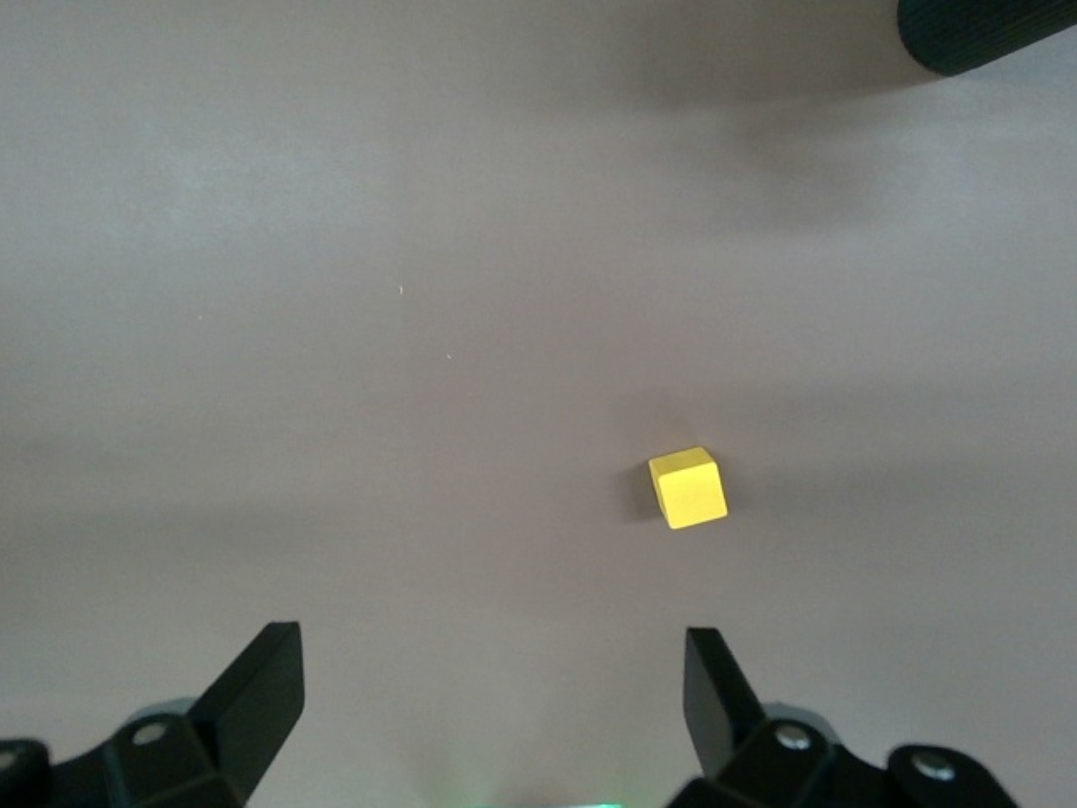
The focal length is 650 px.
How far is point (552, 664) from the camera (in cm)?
61.6
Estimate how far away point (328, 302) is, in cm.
54.4
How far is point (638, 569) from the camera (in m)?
0.59
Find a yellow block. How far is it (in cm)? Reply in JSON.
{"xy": [685, 478], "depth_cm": 52.4}
